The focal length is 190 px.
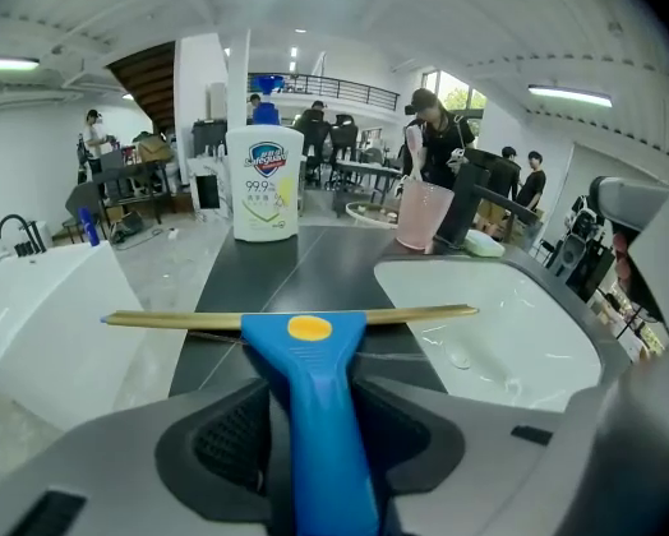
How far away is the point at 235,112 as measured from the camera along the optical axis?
6.904 feet

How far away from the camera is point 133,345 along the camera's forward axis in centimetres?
71.2

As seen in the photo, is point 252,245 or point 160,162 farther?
point 160,162

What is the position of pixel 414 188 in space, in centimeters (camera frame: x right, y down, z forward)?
(12.6, -12.5, 29.1)

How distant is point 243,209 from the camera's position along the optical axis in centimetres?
23.0

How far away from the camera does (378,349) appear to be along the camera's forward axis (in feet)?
0.50

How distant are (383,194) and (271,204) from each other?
10.461ft

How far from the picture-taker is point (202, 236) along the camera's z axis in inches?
78.95

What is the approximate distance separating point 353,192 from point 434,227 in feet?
10.70

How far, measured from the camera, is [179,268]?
4.746 ft

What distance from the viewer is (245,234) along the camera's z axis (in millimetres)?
249

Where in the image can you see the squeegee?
(310, 343)

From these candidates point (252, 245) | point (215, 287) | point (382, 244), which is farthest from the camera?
point (382, 244)

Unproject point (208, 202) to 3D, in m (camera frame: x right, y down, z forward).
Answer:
(-1.710, -0.951, 2.304)

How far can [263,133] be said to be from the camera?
0.18 m

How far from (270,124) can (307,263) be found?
0.17 meters

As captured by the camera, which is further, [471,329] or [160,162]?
[160,162]

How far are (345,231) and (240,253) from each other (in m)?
0.18
